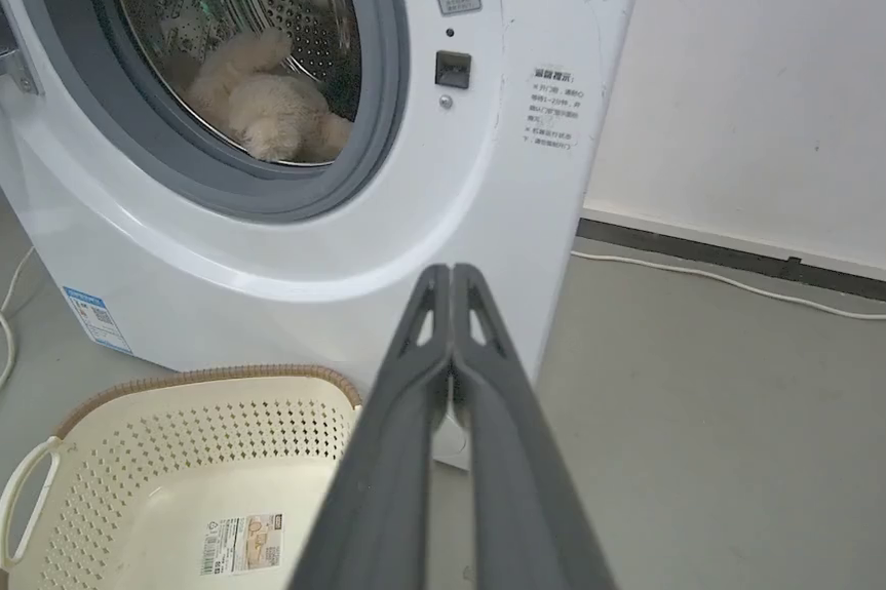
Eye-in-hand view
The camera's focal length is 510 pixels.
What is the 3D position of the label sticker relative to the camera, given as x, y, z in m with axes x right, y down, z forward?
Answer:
(-0.225, 0.295, 0.579)
